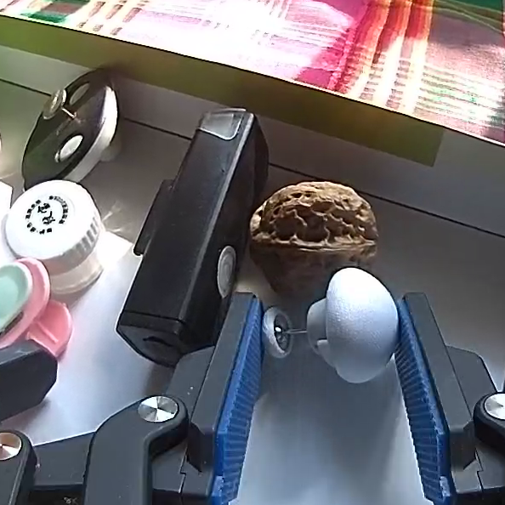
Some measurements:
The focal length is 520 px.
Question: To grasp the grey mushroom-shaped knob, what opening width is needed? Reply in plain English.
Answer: Probably around 0.8 in.

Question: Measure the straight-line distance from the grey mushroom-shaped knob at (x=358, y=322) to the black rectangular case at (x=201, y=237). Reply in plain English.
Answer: About 1.5 in apart.

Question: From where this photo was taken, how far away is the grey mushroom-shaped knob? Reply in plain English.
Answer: It's about 4.1 in away.

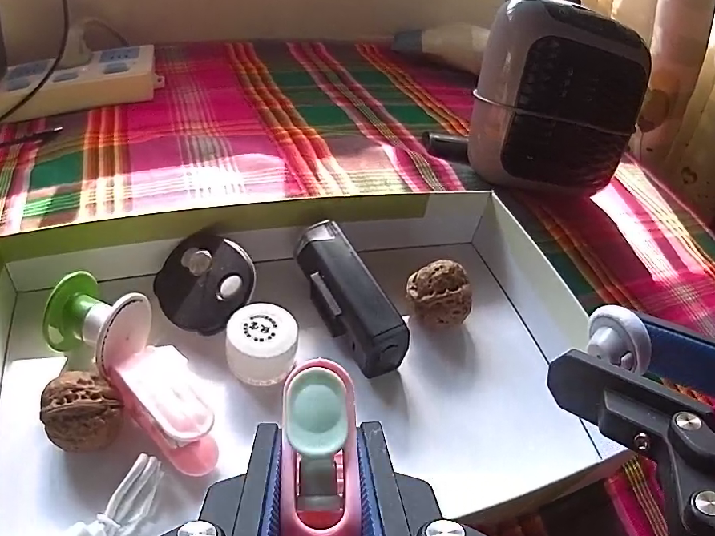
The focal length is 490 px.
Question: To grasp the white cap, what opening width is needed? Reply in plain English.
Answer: Probably around 1.0 in.

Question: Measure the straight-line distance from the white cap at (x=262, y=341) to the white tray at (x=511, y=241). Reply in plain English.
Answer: About 5.1 in apart.

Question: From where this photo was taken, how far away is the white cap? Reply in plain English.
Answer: It's about 7.0 in away.

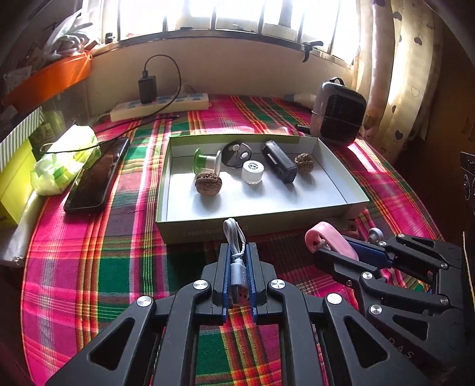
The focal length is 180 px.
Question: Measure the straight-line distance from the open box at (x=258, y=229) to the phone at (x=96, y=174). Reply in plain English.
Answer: About 9.6 in apart.

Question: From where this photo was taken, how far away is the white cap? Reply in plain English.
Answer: It's about 8.6 in away.

